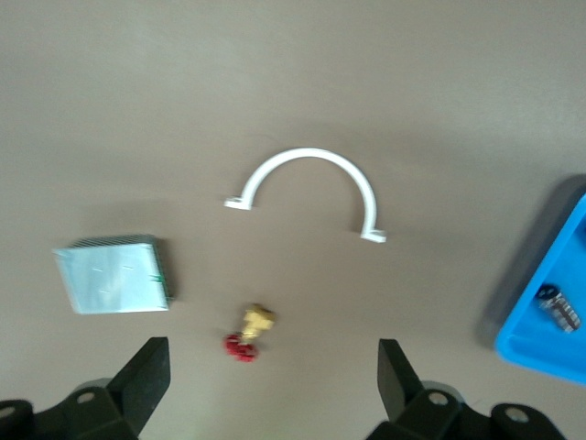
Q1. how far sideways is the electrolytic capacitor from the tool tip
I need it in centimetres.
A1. right: 33.3

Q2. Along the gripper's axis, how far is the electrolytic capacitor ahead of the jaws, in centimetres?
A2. 27.9

